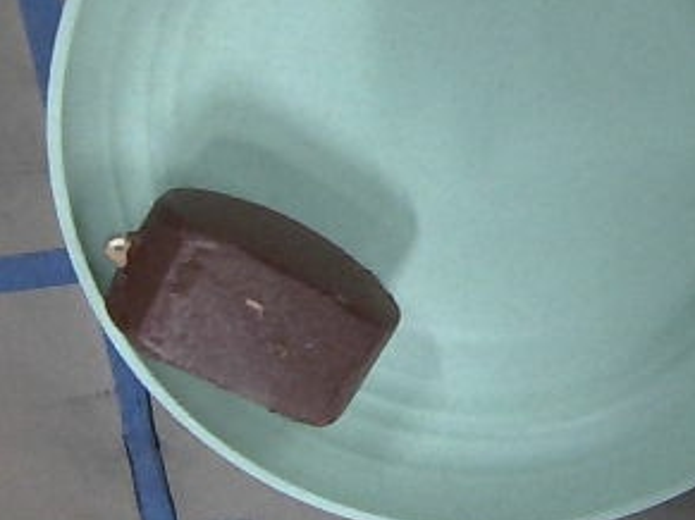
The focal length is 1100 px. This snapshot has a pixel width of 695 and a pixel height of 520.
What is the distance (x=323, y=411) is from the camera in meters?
0.26

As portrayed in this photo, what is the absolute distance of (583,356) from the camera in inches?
11.52

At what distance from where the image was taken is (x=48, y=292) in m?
0.31

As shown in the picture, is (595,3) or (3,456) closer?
(595,3)

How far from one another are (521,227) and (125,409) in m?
0.12

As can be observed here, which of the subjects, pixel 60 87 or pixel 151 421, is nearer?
pixel 60 87

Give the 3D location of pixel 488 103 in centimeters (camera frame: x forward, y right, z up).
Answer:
(26.9, 3.4, 3.8)

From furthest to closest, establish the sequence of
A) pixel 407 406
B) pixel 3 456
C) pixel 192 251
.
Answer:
pixel 3 456, pixel 407 406, pixel 192 251

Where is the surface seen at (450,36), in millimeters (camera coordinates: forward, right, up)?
(263, 24, 54)

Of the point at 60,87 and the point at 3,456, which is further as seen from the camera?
the point at 3,456

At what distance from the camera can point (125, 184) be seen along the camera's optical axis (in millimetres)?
278

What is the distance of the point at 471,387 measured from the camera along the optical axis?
11.79 inches

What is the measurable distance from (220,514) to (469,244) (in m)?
0.11

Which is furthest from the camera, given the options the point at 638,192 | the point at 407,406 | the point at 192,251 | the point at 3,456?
the point at 3,456

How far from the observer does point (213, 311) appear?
0.25 m

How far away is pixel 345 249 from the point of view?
11.34 inches

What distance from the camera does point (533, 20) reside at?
0.851ft

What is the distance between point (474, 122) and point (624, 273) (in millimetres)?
57

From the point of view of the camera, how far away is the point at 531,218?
0.918 ft

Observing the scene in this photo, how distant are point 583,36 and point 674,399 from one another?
9.9 centimetres

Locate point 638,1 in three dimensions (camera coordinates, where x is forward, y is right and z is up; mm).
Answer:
(255, 69, 62)

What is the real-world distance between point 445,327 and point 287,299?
5.9 centimetres

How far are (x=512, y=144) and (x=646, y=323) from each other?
6.1cm
